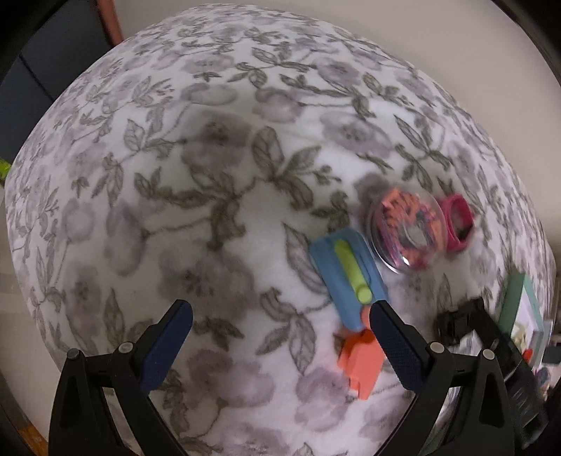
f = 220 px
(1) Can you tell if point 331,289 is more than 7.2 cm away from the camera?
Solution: Yes
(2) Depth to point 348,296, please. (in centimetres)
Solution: Approx. 13.7 cm
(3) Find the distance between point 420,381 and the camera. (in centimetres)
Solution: Approx. 5.3 cm
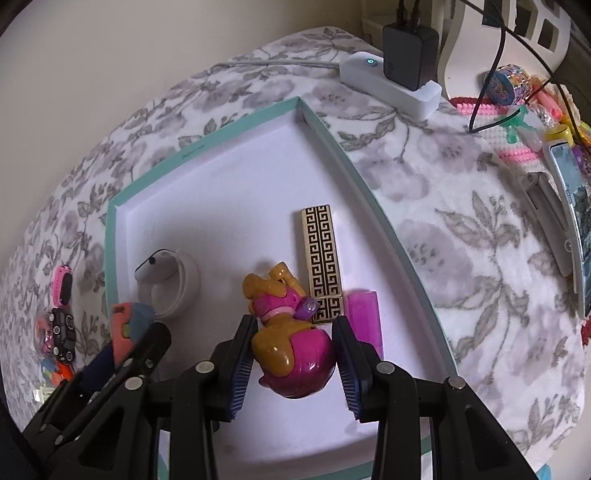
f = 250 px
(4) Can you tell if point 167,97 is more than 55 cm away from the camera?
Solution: No
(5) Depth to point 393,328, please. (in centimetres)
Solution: Approx. 14.6 cm
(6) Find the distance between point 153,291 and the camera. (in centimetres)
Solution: Approx. 19.1 cm
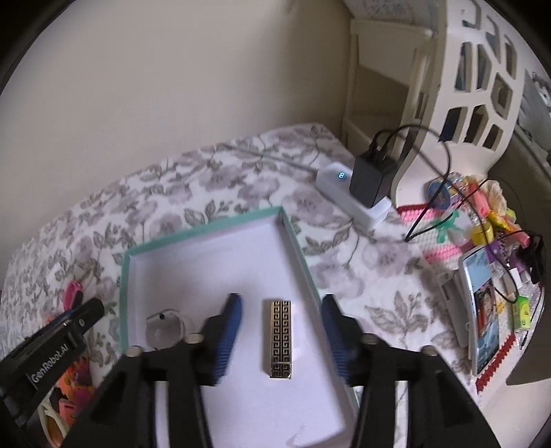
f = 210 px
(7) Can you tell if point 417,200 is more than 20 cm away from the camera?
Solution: Yes
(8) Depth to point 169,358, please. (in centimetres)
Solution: Approx. 6.1 cm
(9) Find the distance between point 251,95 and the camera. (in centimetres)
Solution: Approx. 37.3 cm
